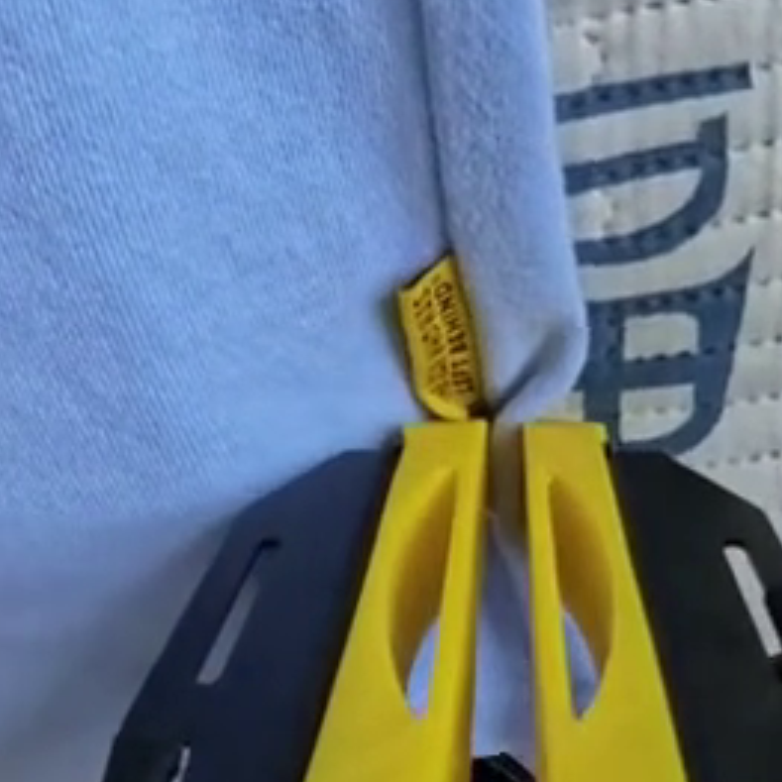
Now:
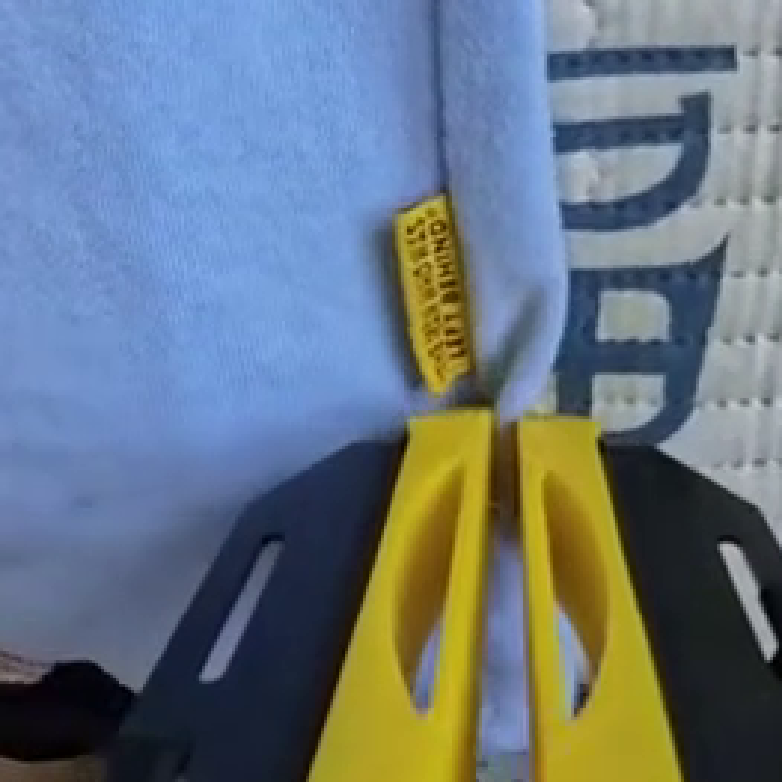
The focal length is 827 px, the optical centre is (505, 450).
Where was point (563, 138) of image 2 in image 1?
[574, 180]
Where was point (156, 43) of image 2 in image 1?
[117, 180]
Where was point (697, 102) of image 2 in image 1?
[713, 125]
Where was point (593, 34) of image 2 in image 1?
[598, 69]
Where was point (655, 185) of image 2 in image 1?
[673, 212]
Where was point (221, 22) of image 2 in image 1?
[189, 141]
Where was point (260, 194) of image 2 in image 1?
[271, 322]
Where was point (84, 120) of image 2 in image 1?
[50, 282]
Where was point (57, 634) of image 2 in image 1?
hidden
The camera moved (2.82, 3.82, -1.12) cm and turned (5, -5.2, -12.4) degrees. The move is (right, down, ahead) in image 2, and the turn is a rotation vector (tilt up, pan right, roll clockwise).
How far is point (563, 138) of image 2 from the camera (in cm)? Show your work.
In image 1: (574, 180)
Lens distortion: too large to triangulate
Depth: about 17.9 cm
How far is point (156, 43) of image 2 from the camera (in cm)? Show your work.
In image 1: (117, 180)
Lens distortion: too large to triangulate
Depth: about 15.7 cm
